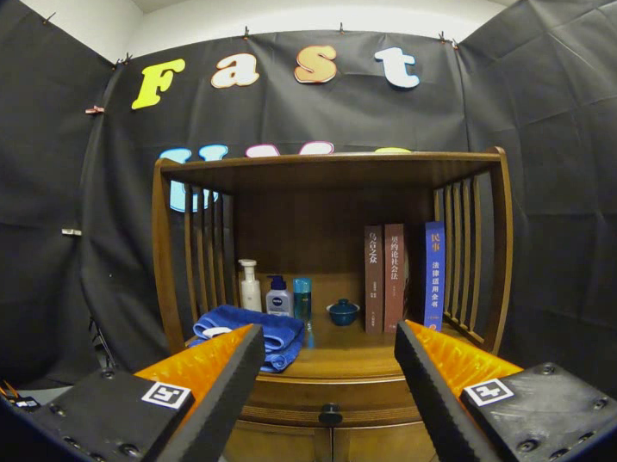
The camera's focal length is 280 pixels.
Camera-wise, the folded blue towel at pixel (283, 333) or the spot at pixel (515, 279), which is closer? The folded blue towel at pixel (283, 333)
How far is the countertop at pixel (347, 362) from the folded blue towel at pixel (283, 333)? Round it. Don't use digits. Thirteen centimetres
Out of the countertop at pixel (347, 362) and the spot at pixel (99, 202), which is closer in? The countertop at pixel (347, 362)
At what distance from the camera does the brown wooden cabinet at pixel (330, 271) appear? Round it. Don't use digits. Seventy-two centimetres
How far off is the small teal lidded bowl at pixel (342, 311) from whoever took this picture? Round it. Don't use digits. Sixty centimetres
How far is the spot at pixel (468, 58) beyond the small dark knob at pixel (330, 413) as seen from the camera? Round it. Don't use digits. Sixty-three centimetres
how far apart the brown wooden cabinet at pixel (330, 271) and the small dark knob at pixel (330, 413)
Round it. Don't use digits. Forty-two centimetres
